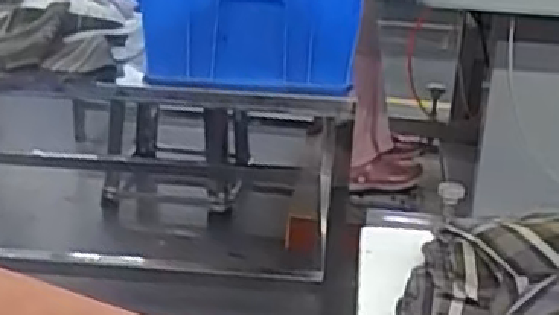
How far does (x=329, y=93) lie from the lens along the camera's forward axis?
1399mm

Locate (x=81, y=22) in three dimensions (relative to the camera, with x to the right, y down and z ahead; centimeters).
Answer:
(-37.5, -25.7, 165.6)

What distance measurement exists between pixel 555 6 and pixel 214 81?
632 mm

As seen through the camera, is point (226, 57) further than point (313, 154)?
No

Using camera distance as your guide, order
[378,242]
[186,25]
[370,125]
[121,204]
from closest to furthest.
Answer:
[378,242] < [186,25] < [370,125] < [121,204]

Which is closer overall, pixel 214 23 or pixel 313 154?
pixel 214 23

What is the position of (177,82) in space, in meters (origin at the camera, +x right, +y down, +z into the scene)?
(-0.163, -0.119, 1.396)

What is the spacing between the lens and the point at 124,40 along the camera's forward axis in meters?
1.553

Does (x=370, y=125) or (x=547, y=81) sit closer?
(x=547, y=81)

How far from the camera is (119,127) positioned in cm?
262.4

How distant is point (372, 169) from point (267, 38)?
2.889ft

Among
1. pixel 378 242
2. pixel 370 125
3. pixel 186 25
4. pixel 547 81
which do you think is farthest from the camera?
pixel 370 125

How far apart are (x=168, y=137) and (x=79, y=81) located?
1.397 m

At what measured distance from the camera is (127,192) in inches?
95.74

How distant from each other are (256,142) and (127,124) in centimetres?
39.4

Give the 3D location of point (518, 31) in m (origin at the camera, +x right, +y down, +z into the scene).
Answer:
(0.507, -0.269, 1.877)

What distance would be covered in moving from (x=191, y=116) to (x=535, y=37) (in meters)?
1.170

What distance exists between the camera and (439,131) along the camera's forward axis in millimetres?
2687

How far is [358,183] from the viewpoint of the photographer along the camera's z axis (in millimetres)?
2232

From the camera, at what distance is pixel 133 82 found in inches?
55.62

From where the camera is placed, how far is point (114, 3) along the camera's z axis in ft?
5.403

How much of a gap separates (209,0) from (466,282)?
3.321ft

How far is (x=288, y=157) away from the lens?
8.882 feet
